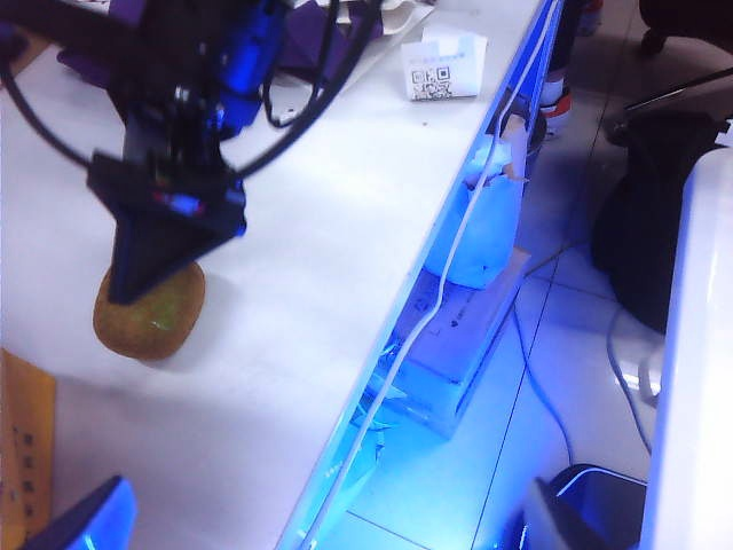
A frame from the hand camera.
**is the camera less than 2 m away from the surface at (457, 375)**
yes

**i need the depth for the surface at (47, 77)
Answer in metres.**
0.491 m, roughly.

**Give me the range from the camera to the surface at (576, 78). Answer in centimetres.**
Maybe 166.8 cm.

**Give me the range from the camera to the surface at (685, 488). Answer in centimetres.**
That's 27.1 cm.

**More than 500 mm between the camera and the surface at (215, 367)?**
no

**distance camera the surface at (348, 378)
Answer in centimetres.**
It's about 31.8 cm away.

